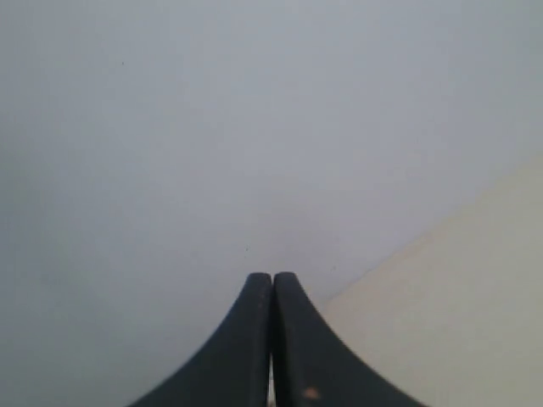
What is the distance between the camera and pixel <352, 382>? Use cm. 6.7 centimeters
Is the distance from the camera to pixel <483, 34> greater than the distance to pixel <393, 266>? no
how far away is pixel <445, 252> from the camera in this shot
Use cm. 59.7 centimeters
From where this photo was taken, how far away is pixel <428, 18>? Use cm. 55.1 centimeters
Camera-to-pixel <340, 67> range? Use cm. 55.8 centimeters
